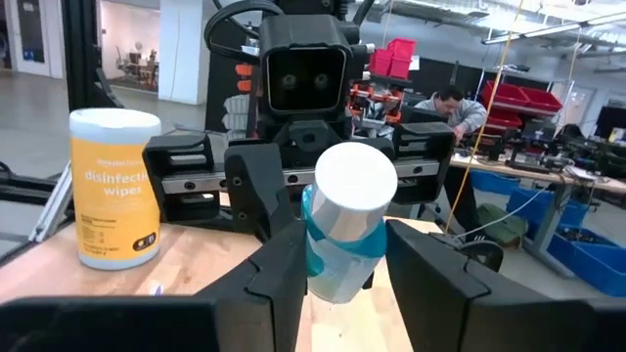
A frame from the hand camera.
Which is more close to camera, pixel (192, 47) or pixel (543, 260)?
[A] pixel (192, 47) [B] pixel (543, 260)
Answer: [B]
Estimate the camera's range to pixel (576, 240).
[A] 918 cm [B] 265 cm [C] 143 cm [D] 494 cm
Answer: [B]
depth from camera for pixel (493, 143)
[A] 232 cm [B] 435 cm [C] 124 cm
Answer: [A]
Give the depth of pixel (606, 177) relative to the camera.
[A] 475 cm [B] 163 cm [C] 233 cm [D] 333 cm
Answer: [C]
For this image, determine the depth of pixel (90, 128).
[A] 80 cm [B] 38 cm [C] 9 cm [D] 18 cm
Answer: [B]
From this vantage point, how far off is pixel (581, 91)?
[A] 453 cm [B] 862 cm
Answer: [A]
How far apart are pixel (90, 128) and pixel (606, 177) in real space, point to point?
[A] 193 cm [B] 313 cm [C] 119 cm [D] 508 cm
Answer: [B]
